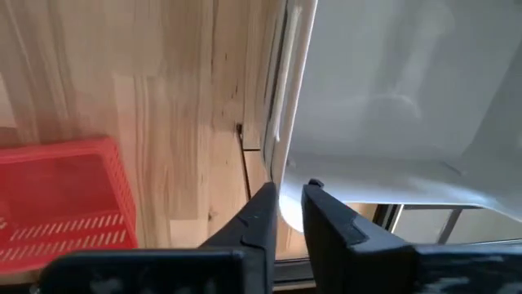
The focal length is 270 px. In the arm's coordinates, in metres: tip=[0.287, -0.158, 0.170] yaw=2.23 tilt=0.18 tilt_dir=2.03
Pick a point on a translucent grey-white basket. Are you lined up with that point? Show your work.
Translucent grey-white basket: pixel (391, 97)
Spot straight below the gripper: (244, 99)
Error right in the picture ≈ 0.157 m
Error up in the picture ≈ 0.001 m
Picture right, in the arm's axes = (cos(yaw), sin(yaw)) = (cos(2.23), sin(2.23)) = (-0.612, 0.790)
Picture up, in the arm's axes = (-sin(yaw), cos(yaw)) = (-0.790, -0.612)
Move = error right × picture right + error up × picture up = 0.157 × (-0.612, 0.790) + 0.001 × (-0.790, -0.612) = (-0.097, 0.123) m
Goal = tip + move = (0.287, -0.158) + (-0.097, 0.123) = (0.190, -0.035) m
Length of the move = √((-0.097)² + 0.123²) = 0.157 m
Lined up (within 0.02 m)? 0.157 ≥ 0.02, so no
